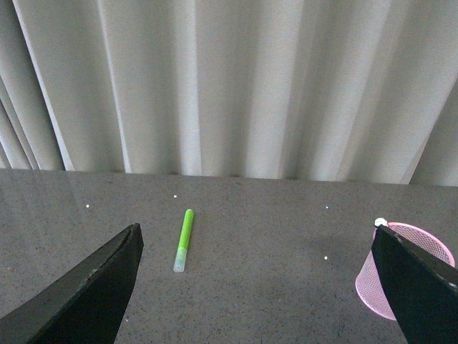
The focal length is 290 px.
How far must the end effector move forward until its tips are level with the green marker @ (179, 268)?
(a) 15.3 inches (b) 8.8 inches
(b) 8.8 inches
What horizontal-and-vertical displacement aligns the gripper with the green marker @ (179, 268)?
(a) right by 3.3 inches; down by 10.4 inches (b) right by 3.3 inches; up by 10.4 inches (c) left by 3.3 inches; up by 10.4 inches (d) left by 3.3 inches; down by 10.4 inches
(d) left by 3.3 inches; down by 10.4 inches
